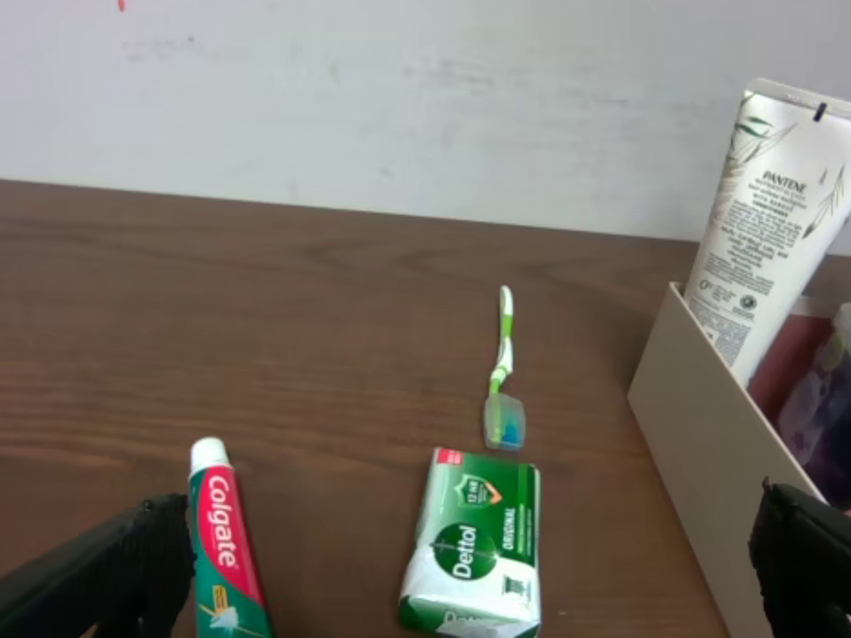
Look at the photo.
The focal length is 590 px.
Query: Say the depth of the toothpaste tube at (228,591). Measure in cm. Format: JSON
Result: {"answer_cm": 23.4}
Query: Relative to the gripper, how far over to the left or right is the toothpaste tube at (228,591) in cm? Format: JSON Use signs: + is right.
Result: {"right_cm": -9.3}
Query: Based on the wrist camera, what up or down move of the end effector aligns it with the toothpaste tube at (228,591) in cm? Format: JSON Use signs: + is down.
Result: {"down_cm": 13.1}
